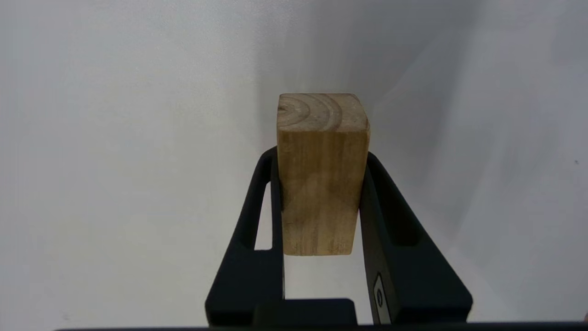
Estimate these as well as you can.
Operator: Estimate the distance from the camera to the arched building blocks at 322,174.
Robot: I'd estimate 10.2 centimetres.
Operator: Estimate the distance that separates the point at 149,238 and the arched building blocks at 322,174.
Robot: Around 15.3 centimetres.
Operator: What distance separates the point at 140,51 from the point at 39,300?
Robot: ~27.0 centimetres
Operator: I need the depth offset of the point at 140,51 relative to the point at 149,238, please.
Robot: Around -7.0 centimetres, I think.
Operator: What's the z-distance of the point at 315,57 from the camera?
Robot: The point at 315,57 sits about 12.3 centimetres away.
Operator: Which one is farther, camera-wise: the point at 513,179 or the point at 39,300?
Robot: The point at 39,300, I'd say.
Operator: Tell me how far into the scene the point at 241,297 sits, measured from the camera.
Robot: That's 6.5 centimetres.
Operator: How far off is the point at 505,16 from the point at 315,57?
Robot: Around 7.2 centimetres.
